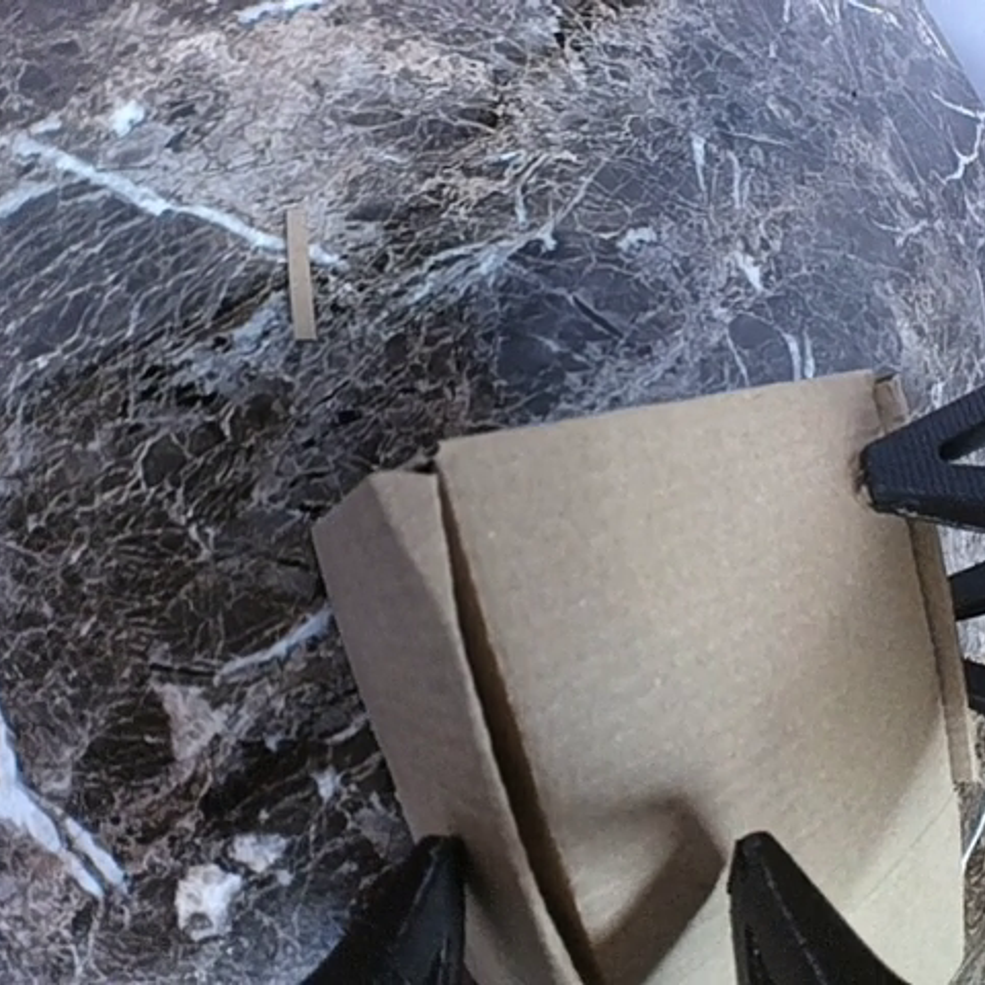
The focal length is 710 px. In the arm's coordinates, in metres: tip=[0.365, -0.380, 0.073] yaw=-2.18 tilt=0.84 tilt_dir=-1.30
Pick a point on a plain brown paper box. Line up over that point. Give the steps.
Plain brown paper box: pixel (643, 641)
Where the gripper would land: (604, 868)
Gap right in the picture ≈ 0.002 m
Gap up in the picture ≈ 0.034 m
Picture right, in the arm's axes = (cos(yaw), sin(yaw)) = (cos(-2.18), sin(-2.18)) = (-0.572, -0.820)
Picture up, in the arm's axes = (-sin(yaw), cos(yaw)) = (0.820, -0.572)
Move = gap right × picture right + gap up × picture up = 0.002 × (-0.572, -0.820) + 0.034 × (0.820, -0.572) = (0.027, -0.021) m
Goal = tip + move = (0.365, -0.380) + (0.027, -0.021) = (0.392, -0.401) m
Distance to move = √(0.027² + (-0.021)²) = 0.034 m
Lined up to begin with (within 0.02 m)? 0.034 ≥ 0.02, so no
